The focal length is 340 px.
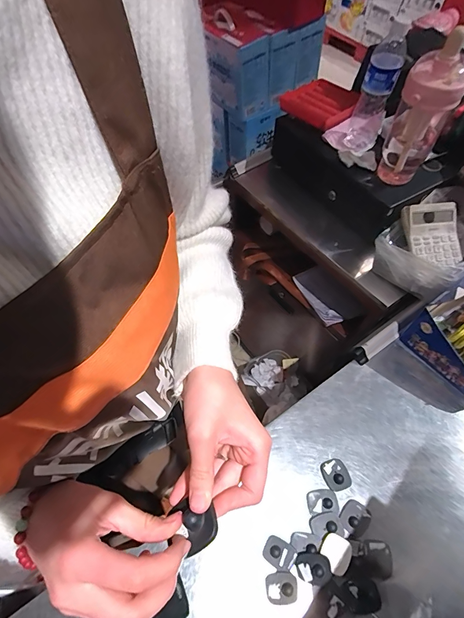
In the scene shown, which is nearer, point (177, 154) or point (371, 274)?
point (177, 154)

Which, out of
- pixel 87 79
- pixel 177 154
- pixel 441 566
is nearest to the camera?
pixel 87 79

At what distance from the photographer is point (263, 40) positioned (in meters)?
1.138

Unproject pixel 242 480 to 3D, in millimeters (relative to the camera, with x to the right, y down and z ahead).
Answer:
(8, 138, 264)

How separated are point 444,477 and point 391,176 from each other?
2.009ft

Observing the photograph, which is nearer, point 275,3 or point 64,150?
point 64,150

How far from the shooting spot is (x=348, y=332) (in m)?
0.907

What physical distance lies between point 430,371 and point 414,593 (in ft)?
1.208

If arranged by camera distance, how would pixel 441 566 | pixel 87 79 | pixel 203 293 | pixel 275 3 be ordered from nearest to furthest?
1. pixel 87 79
2. pixel 203 293
3. pixel 441 566
4. pixel 275 3

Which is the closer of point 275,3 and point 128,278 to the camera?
point 128,278

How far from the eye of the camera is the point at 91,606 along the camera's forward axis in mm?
196

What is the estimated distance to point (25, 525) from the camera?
23.5cm

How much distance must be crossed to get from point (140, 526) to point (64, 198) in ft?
0.758

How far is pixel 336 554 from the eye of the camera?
0.471 metres

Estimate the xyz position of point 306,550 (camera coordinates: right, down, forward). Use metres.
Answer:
(0.108, 0.352, 0.475)

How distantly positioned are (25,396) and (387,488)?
56.4 centimetres

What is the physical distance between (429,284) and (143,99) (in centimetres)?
65.9

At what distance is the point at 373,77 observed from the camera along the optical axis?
752 millimetres

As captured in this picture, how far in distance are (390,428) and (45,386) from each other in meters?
0.585

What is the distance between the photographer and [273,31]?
3.730 ft

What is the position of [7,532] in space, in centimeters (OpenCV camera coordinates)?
(-17.1, 17.0, 23.8)

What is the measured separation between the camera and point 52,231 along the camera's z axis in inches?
6.93

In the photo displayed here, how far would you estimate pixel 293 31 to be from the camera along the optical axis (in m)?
1.167
